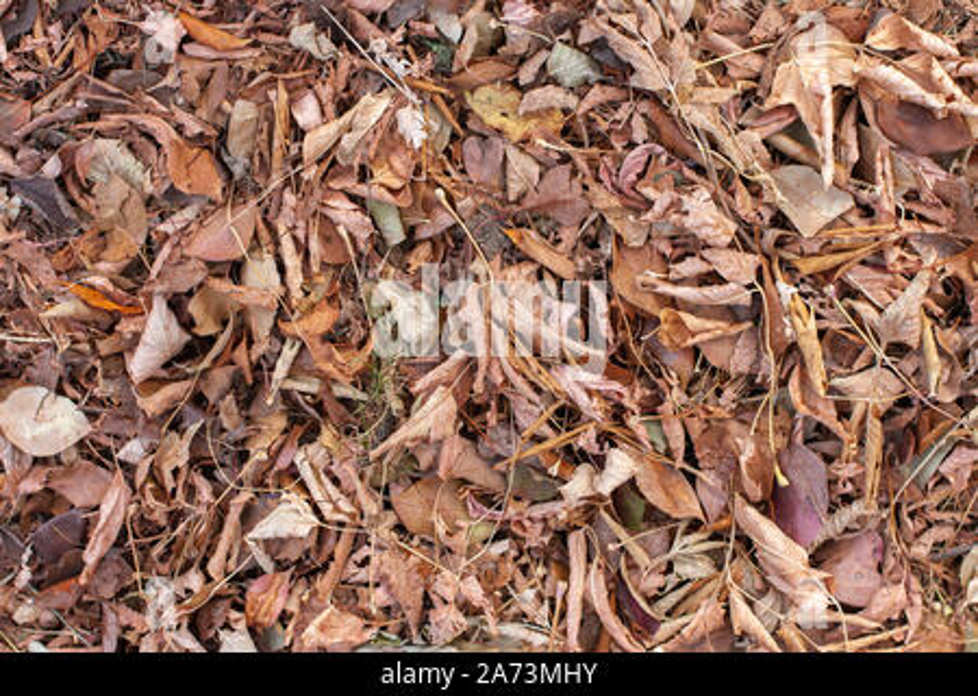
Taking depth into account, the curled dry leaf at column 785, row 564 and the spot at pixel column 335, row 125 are 0.342 metres apart.
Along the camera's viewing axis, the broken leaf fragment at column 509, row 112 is 0.701 metres out.
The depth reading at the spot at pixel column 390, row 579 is 0.691 metres.
